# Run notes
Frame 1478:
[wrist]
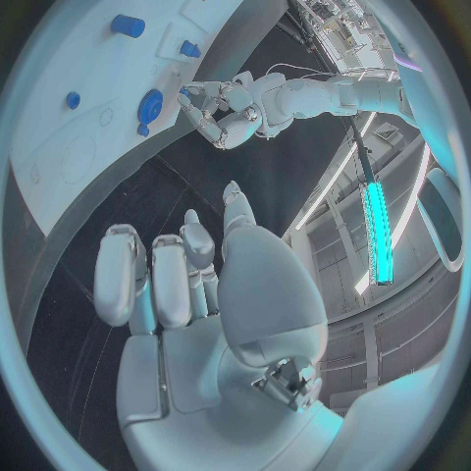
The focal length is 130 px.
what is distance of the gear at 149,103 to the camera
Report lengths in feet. 0.6 ft
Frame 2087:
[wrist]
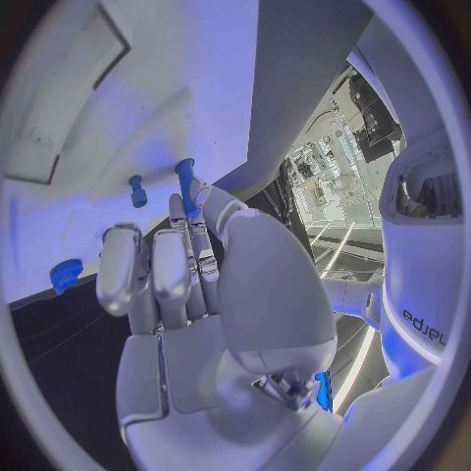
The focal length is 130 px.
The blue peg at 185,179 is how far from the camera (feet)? 0.4 ft
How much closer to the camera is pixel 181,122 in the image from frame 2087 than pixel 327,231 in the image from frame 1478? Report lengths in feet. 7.5 ft
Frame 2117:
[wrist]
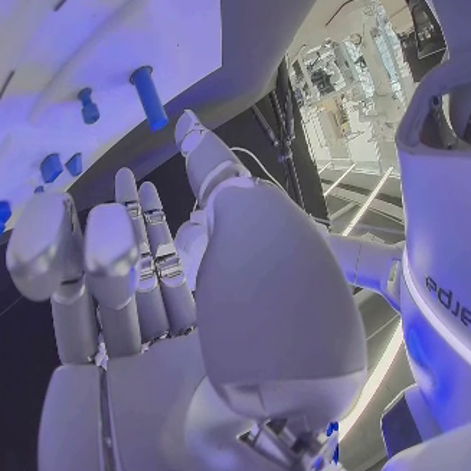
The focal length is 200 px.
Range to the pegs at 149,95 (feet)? 0.4 ft
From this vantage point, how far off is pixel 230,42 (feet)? 0.6 ft
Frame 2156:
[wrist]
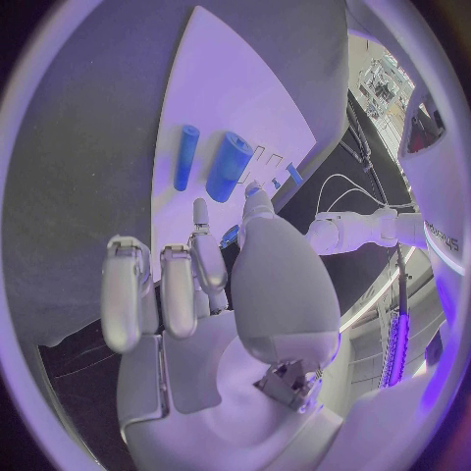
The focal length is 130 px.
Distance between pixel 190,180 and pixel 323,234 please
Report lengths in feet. 1.3 ft
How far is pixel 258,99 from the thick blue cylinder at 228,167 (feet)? 0.2 ft
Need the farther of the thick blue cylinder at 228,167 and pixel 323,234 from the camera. pixel 323,234
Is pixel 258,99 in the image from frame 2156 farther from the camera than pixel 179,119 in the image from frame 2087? yes
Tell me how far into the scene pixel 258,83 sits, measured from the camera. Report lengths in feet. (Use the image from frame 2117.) 1.3 ft
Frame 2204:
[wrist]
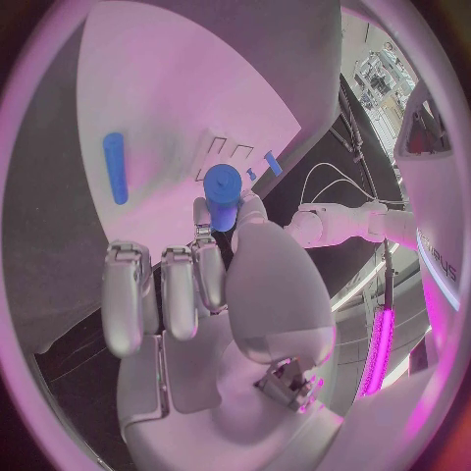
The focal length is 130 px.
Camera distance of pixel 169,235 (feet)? 0.8 ft
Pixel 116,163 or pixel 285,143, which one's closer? pixel 116,163
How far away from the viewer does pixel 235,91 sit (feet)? 0.3 ft
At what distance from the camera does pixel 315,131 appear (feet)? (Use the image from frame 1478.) 2.7 ft
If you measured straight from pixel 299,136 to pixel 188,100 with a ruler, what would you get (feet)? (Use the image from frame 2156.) 0.8 ft
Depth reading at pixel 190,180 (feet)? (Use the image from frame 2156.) 0.5 ft
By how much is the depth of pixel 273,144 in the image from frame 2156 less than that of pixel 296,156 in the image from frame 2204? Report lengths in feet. 1.0 ft
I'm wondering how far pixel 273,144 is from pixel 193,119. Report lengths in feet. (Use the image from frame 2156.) 0.5 ft
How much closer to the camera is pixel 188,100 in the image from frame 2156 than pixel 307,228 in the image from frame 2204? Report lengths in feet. 0.8 ft
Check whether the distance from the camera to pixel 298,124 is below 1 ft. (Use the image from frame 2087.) yes
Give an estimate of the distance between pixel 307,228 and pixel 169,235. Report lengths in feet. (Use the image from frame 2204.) 1.1 ft
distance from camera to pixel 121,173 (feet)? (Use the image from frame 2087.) 0.3 ft
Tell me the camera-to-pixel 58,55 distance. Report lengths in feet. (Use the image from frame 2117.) 0.2 ft
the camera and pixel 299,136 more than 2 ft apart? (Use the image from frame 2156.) no
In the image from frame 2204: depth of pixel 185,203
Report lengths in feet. 0.7 ft
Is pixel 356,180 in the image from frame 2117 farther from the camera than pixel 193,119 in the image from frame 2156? yes
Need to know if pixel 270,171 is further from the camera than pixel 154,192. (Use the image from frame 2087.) yes
